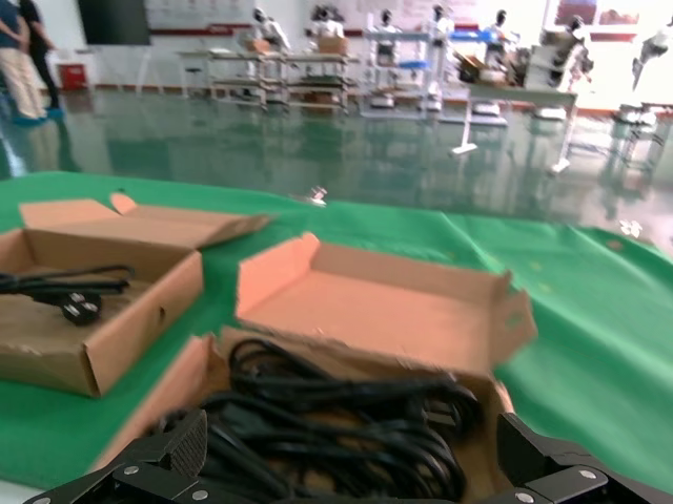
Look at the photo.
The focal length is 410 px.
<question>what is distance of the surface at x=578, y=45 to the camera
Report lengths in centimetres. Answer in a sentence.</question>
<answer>The distance between the lens and the surface at x=578, y=45 is 248 cm.</answer>
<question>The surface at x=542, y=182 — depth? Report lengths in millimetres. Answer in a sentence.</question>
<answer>The range from the camera to the surface at x=542, y=182 is 2796 mm.</answer>
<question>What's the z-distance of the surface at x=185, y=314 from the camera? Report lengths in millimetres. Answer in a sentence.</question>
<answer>The z-distance from the camera to the surface at x=185, y=314 is 438 mm.</answer>
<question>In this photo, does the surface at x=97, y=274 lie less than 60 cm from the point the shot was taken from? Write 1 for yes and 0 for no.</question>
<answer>1</answer>
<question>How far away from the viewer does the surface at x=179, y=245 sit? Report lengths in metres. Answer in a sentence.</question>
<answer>From where the picture was taken, the surface at x=179, y=245 is about 0.46 m away.</answer>
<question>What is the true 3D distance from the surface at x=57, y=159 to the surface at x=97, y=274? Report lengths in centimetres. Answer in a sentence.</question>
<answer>The estimated distance from the surface at x=97, y=274 to the surface at x=57, y=159 is 343 cm.</answer>
